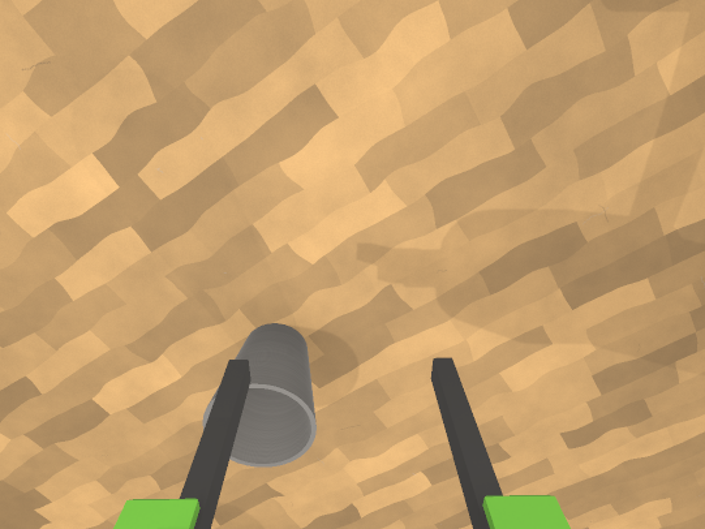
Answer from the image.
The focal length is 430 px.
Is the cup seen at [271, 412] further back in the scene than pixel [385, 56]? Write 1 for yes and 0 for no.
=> 1
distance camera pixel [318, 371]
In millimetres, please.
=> 327 mm
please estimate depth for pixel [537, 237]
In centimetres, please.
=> 28.5 cm
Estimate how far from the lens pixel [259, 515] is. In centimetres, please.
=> 39.8 cm
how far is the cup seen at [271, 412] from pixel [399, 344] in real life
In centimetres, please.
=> 10.3 cm
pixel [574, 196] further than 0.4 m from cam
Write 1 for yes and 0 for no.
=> 0
